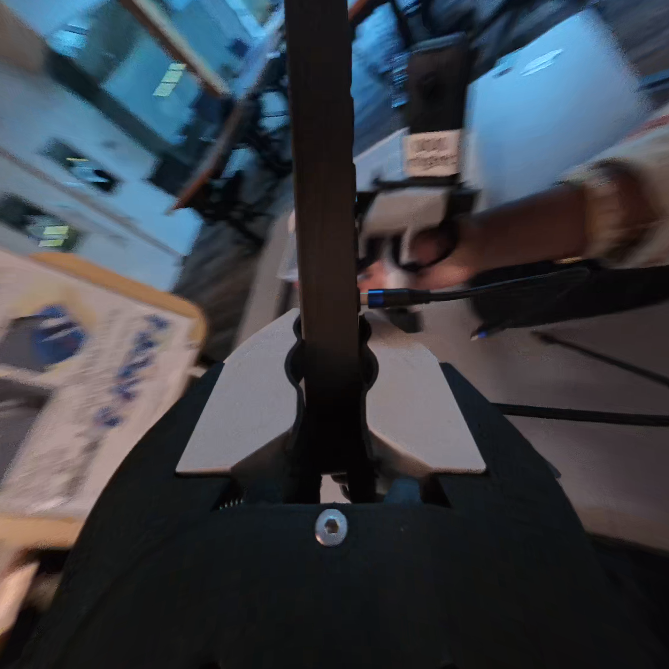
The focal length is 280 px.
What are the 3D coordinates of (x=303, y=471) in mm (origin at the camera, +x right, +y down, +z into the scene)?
(-11, 47, 97)

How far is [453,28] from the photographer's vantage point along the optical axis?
6.698ft

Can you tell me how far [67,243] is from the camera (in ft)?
12.17

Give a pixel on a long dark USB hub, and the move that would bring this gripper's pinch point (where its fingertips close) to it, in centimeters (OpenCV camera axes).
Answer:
(320, 181), offset (-0.4, -4.3, -4.7)

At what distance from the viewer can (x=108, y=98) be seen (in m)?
4.02

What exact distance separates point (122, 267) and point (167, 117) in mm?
2566

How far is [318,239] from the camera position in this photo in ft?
0.32

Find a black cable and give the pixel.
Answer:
[580,417]

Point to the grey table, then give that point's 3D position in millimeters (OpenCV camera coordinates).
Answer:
(599, 470), at (202, 104, 213)

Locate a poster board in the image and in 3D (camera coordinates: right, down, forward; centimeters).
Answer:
[90,362], at (-32.4, 3.7, 37.3)

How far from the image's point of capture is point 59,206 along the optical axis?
12.177 ft

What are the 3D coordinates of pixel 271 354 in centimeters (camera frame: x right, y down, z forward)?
(-2.2, 0.7, 9.7)

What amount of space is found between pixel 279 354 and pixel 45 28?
6.16 meters

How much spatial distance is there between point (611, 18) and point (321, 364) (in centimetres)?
219.3

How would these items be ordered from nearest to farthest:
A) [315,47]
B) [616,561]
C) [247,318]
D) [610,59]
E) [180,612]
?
1. [180,612]
2. [315,47]
3. [616,561]
4. [610,59]
5. [247,318]

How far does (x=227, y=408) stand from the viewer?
0.08m

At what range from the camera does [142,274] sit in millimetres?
4313

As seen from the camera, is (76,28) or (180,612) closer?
(180,612)

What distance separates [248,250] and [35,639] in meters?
3.19

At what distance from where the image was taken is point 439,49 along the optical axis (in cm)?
17.8

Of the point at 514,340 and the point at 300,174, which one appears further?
the point at 514,340
